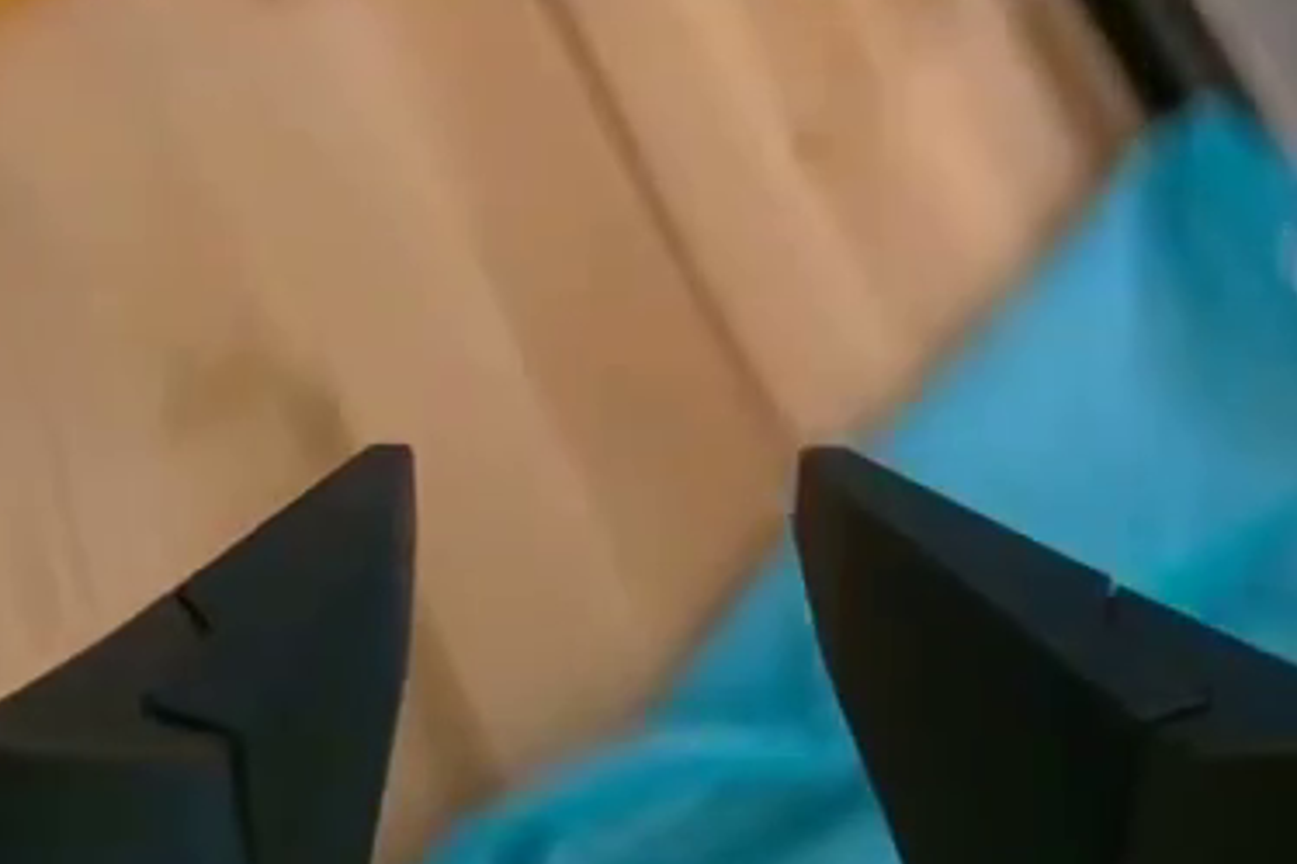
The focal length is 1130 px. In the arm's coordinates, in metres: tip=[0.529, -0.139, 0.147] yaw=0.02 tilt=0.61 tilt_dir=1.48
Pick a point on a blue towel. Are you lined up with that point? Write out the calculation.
Blue towel: at (1194, 480)
Where the gripper would land if lowered vertically: (527, 557)
Offset right in the picture ~ 0.165 m
Offset up in the picture ~ 0.018 m
Picture right, in the arm's axes = (cos(yaw), sin(yaw)) = (cos(0.02), sin(0.02)) = (1.000, 0.020)
Picture up, in the arm's axes = (-sin(yaw), cos(yaw)) = (-0.020, 1.000)
Move = offset right * picture right + offset up * picture up = 0.165 * (1.000, 0.020) + 0.018 * (-0.020, 1.000) = (0.165, 0.021) m
Goal = tip + move = (0.529, -0.139) + (0.165, 0.021) = (0.694, -0.118) m
Distance to move = sqrt(0.165**2 + 0.021**2) = 0.166 m
Lined up (within 0.02 m)? 0.166 >= 0.02, so no
